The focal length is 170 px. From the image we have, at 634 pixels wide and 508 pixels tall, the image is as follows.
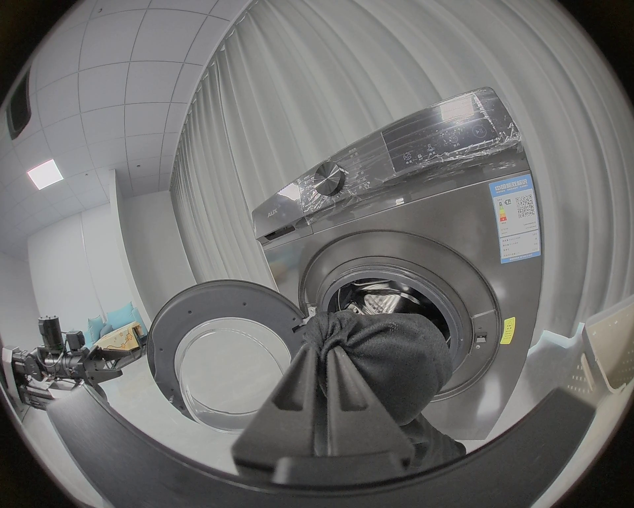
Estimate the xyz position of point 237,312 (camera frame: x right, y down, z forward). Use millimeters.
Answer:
(-189, 137, 369)

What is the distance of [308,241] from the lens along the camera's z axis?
1.226 ft

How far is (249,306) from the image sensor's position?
0.381m

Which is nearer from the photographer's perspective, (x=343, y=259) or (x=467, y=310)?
(x=467, y=310)

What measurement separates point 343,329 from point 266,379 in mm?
386

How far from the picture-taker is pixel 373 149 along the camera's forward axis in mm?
235

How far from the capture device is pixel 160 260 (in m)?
2.798

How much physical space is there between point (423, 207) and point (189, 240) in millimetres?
3476

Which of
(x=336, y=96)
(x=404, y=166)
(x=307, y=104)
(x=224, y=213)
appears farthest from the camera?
(x=224, y=213)

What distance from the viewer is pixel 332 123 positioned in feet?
2.297

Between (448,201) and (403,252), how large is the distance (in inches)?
4.16

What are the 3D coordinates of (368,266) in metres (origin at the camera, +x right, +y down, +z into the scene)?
(0.095, 0.024, 0.311)

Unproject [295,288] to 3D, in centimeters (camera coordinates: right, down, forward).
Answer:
(-6.0, 9.4, 46.3)

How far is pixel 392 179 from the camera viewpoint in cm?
22.5

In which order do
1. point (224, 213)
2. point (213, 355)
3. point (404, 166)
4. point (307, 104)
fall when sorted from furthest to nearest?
point (224, 213) → point (307, 104) → point (213, 355) → point (404, 166)

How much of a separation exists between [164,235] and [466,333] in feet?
14.848

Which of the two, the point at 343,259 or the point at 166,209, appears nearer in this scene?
the point at 343,259

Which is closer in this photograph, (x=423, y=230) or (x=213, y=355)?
(x=423, y=230)

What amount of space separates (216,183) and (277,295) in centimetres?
150.9

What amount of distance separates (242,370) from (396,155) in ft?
1.726

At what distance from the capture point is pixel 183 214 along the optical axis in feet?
8.355

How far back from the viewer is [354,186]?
0.265 m

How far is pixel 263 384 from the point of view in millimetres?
342
